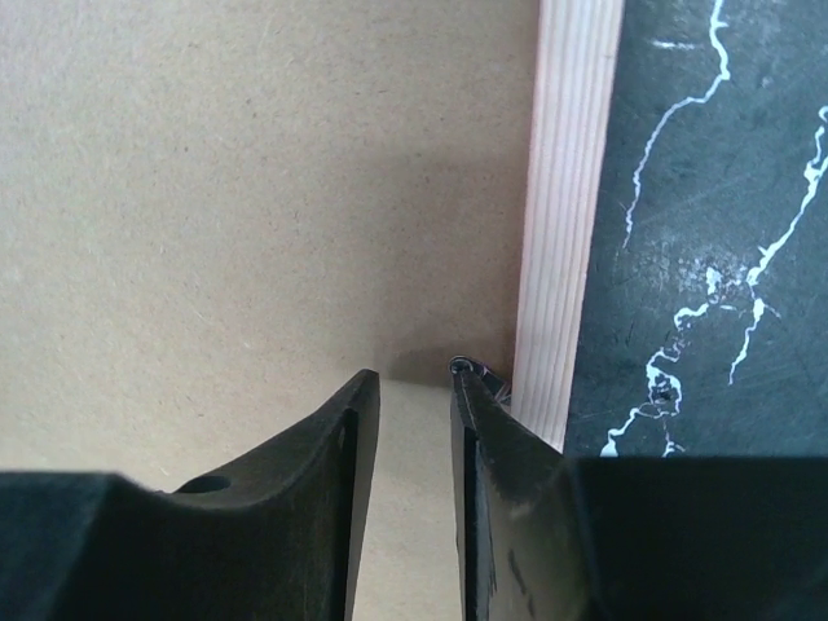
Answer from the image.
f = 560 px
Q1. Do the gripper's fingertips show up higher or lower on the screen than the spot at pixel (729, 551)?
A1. Higher.

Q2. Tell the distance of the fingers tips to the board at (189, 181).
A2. About 7.8 centimetres.

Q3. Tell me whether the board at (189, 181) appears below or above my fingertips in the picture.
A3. Above.

